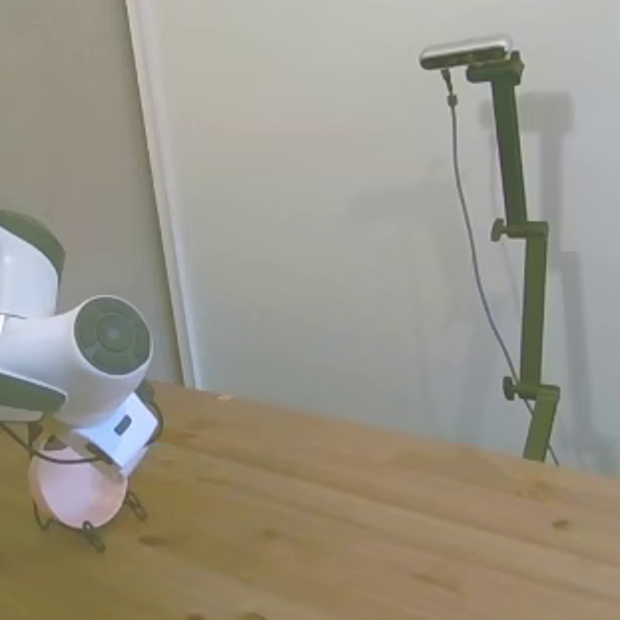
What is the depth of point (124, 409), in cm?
77.1
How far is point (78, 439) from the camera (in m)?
0.75
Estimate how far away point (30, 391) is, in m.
0.64
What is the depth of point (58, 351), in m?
0.63
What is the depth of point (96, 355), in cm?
62.8
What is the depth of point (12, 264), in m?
0.67
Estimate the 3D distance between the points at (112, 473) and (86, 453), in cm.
3.5
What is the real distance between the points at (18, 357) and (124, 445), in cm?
17.7
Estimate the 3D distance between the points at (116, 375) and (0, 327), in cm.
10.3
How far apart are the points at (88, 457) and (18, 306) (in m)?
0.24
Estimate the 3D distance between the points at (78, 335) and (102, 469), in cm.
25.4
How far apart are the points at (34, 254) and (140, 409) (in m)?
0.20
